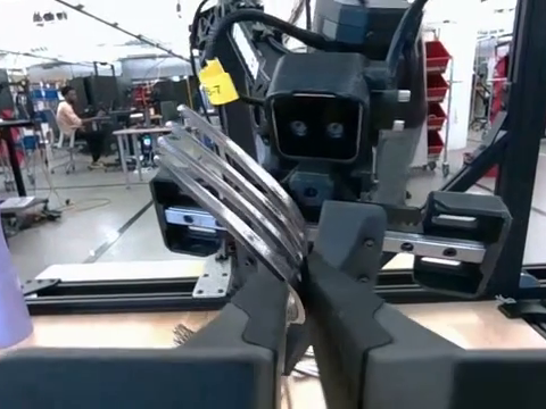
- how far away is the tines at (228, 170) from the camera in this shot
(in m)
It may not be in the frame, in which case answer absent.
= 0.099
